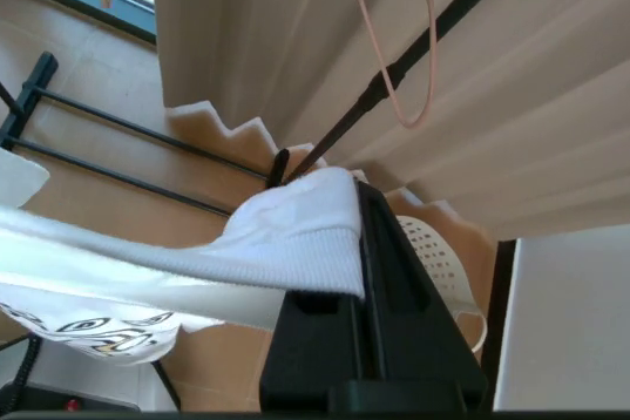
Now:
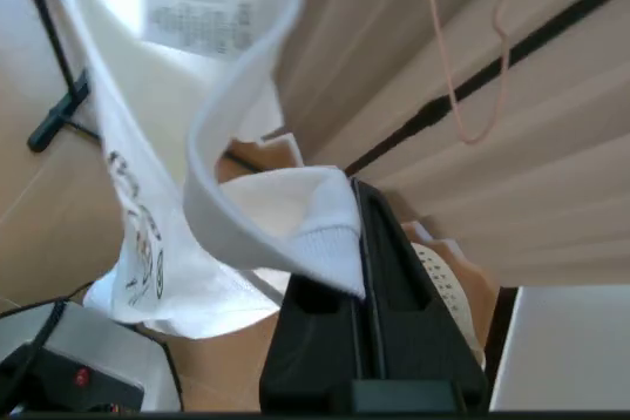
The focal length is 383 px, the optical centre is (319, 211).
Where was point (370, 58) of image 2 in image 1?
[317, 25]
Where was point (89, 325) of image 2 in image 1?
[71, 354]
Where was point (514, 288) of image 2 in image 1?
[512, 240]
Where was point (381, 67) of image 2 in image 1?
[331, 34]
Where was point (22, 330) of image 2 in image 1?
[1, 371]
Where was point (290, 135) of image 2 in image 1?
[257, 119]
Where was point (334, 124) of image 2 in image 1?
[297, 102]
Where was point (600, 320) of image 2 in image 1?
[601, 264]
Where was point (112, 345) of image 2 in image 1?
[98, 370]
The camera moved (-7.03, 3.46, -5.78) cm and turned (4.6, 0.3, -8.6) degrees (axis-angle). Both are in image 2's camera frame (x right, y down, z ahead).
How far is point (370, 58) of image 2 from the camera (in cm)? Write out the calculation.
Same point in image 1: (317, 25)
Lens distortion: small
With the camera's turn undone = (317, 25) rotated by (-4.6, -0.3, 8.6) degrees = (340, 63)
Parallax in x = 340 - 370 = -30 px
Pixels from centre = 340 - 319 = 21 px
Depth = (focal length · move right - pixels from centre · move ahead) / parallax = (383 · (-7.03) - 21 · (-5.78)) / (-30) = (-2692.49 - (-121.38)) / (-30) = -2571.11 / (-30) = 85.7 cm
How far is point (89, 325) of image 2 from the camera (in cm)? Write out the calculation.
Same point in image 1: (71, 354)
Lens distortion: small
With the camera's turn undone = (71, 354) rotated by (-4.6, -0.3, 8.6) degrees = (39, 350)
Parallax in x = 39 - 89 = -50 px
Pixels from centre = 39 - 319 = -280 px
Depth = (focal length · move right - pixels from centre · move ahead) / parallax = (383 · (-7.03) - (-280) · (-5.78)) / (-50) = (-2692.49 - 1618.4) / (-50) = -4310.89 / (-50) = 86.2 cm
